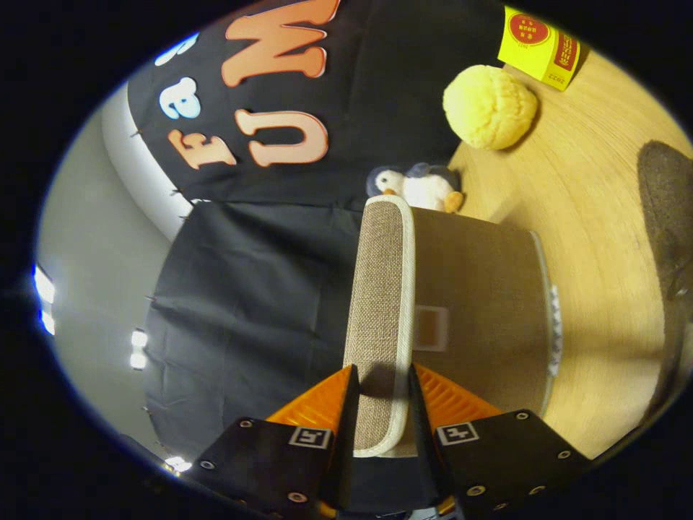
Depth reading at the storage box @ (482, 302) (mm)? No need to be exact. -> 166 mm
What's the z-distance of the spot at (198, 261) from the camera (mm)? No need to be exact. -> 1031 mm
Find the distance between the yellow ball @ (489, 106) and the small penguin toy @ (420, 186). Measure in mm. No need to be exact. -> 265 mm
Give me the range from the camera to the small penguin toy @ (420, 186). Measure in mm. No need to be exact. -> 453 mm
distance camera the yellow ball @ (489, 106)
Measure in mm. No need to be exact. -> 193 mm
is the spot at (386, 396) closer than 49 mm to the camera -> no
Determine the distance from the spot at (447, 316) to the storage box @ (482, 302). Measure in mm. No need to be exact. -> 37 mm
